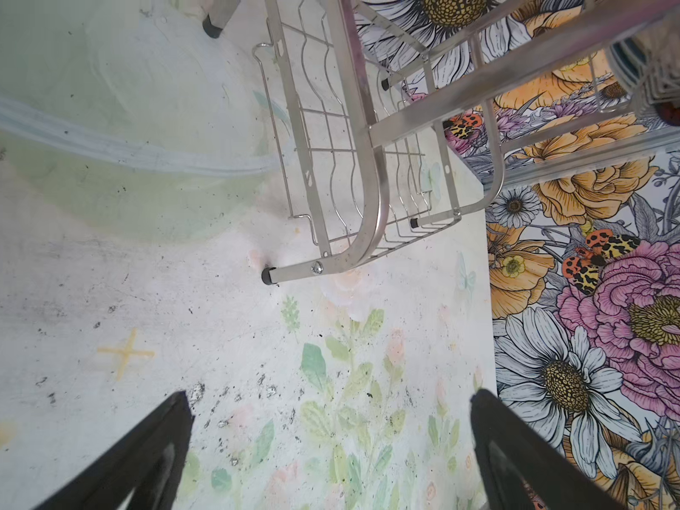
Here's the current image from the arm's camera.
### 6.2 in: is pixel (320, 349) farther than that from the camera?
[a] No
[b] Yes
[b] Yes

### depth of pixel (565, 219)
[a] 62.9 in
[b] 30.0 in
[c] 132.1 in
[b] 30.0 in

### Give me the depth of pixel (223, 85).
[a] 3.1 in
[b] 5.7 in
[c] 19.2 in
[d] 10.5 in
[d] 10.5 in

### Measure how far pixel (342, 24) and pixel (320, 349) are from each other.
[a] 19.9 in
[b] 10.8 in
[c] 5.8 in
[b] 10.8 in

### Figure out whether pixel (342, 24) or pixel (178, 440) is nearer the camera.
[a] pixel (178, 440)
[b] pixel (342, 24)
[a] pixel (178, 440)

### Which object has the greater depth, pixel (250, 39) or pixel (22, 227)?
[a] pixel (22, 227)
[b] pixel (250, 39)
[b] pixel (250, 39)

